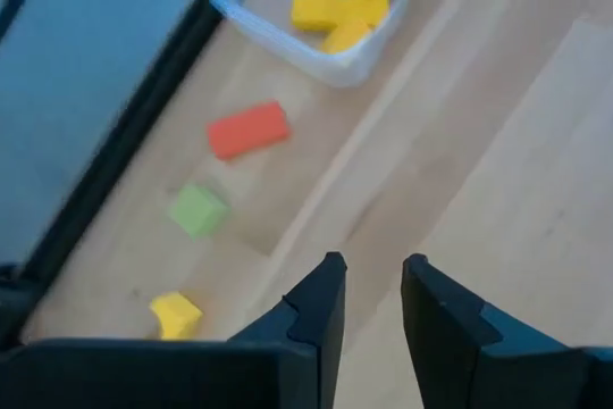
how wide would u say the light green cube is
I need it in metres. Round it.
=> 0.04
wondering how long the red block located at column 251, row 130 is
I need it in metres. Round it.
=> 0.07
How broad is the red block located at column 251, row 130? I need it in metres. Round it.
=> 0.03
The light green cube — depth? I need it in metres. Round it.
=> 0.30
